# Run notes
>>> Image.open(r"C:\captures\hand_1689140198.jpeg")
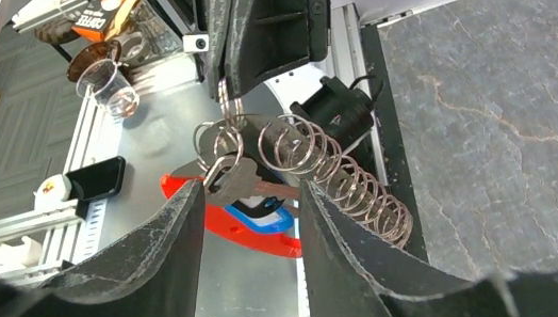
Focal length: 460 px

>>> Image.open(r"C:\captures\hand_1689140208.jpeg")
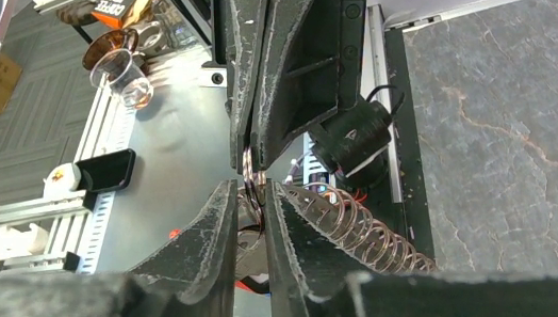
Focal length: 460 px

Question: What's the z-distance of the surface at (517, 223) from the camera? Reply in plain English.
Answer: The surface at (517, 223) is at a depth of 51.5 centimeters.

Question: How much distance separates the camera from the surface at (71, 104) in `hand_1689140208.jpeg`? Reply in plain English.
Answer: The surface at (71, 104) in `hand_1689140208.jpeg` sits 234.4 centimeters from the camera.

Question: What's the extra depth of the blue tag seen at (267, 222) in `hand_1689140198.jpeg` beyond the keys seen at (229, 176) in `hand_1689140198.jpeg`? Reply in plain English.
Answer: The front-to-back separation from the keys seen at (229, 176) in `hand_1689140198.jpeg` back to the blue tag seen at (267, 222) in `hand_1689140198.jpeg` is 3.9 centimeters.

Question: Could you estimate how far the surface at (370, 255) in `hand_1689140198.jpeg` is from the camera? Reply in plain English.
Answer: From where the picture was taken, the surface at (370, 255) in `hand_1689140198.jpeg` is about 8.9 centimeters away.

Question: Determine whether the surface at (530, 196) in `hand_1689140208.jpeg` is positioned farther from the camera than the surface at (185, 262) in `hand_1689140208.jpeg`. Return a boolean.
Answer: true

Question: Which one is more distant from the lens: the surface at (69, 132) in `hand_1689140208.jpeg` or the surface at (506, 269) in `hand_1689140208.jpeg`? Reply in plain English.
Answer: Of the pair the surface at (69, 132) in `hand_1689140208.jpeg` and the surface at (506, 269) in `hand_1689140208.jpeg`, the one farther out is the surface at (69, 132) in `hand_1689140208.jpeg`.

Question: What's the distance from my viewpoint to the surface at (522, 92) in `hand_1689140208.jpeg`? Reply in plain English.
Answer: The surface at (522, 92) in `hand_1689140208.jpeg` has a depth from the camera of 59.0 centimeters.

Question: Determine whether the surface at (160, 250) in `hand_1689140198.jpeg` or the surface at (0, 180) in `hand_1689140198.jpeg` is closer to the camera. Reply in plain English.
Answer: Of the surface at (160, 250) in `hand_1689140198.jpeg` and the surface at (0, 180) in `hand_1689140198.jpeg`, the camera is closer to the surface at (160, 250) in `hand_1689140198.jpeg`.

